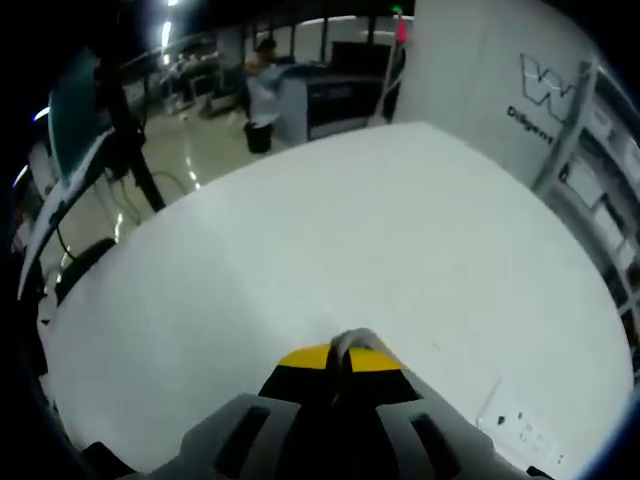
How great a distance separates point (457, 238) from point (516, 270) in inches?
4.52

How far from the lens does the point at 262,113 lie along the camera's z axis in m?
1.72

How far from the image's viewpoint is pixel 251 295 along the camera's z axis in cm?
18.4

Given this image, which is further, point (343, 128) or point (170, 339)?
point (343, 128)

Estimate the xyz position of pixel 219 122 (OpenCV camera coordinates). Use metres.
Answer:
(-1.649, -1.833, 2.301)

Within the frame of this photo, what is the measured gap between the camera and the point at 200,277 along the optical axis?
0.616 feet

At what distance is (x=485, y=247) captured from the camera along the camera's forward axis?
244 mm

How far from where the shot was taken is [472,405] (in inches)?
4.95

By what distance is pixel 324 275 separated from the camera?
0.667 ft

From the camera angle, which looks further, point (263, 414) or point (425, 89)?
point (425, 89)

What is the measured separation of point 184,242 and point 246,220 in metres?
0.09

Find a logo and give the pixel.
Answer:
(545,100)

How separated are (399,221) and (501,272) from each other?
0.16m

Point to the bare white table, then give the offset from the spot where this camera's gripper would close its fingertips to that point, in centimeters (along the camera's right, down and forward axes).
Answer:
[330, 240], offset (-1.6, -6.6, 10.1)

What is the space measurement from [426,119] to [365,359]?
7.795 ft

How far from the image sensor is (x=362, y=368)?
0.274ft

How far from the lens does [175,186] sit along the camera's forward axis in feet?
4.67

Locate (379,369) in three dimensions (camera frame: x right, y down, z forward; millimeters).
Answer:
(20, 53, 82)

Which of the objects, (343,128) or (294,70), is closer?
(294,70)
